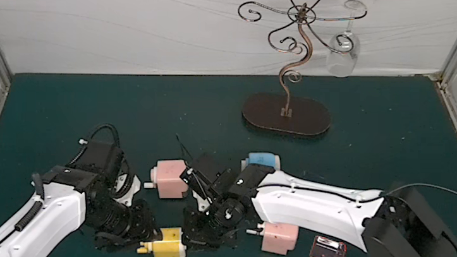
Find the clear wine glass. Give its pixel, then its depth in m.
(339, 56), 1.043 m
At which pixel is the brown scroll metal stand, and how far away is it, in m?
(268, 113), 1.136 m
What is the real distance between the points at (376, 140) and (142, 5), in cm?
65.0
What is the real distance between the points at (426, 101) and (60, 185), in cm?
96.6
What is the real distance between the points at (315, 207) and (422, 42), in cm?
80.1
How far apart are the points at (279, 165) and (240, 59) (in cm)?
38.8
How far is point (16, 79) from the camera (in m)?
1.241
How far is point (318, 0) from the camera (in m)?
0.935
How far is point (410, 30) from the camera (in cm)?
116.3
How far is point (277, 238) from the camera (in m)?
0.869
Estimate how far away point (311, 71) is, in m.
1.028
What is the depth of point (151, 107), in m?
1.167
